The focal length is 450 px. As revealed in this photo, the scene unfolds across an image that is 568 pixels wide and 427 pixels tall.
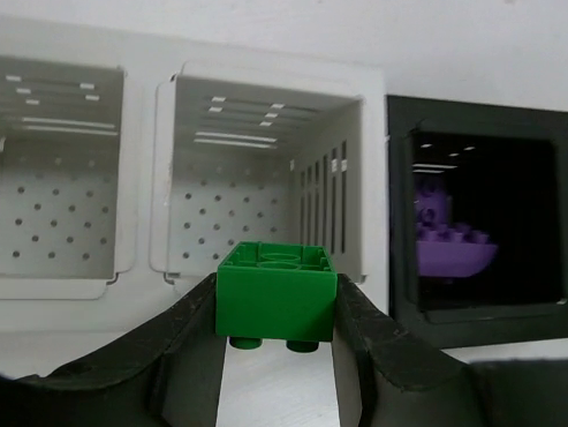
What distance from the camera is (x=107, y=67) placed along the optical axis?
162mm

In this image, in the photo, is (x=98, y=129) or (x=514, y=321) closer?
(x=514, y=321)

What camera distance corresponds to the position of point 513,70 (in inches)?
14.66

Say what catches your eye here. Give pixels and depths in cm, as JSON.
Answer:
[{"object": "white cups", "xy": [142, 181], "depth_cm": 15.9}, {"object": "green brick", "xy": [275, 289], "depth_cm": 11.8}]

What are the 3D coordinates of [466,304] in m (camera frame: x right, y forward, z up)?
(0.083, 0.202, -0.042)

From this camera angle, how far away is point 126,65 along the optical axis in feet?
0.53

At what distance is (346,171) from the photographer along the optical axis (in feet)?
0.64

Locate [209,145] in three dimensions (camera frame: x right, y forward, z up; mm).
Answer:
(-42, 257, 38)

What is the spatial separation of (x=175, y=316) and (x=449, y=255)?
0.549ft

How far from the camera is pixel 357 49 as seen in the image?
33.8 centimetres

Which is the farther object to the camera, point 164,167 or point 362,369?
point 164,167

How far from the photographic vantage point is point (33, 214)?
0.807 ft

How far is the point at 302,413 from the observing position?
0.29 m

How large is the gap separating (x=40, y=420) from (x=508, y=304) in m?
0.20

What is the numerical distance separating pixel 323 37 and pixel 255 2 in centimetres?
5.3

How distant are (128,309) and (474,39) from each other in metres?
0.34

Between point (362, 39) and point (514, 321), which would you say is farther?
point (362, 39)

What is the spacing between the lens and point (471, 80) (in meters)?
0.36
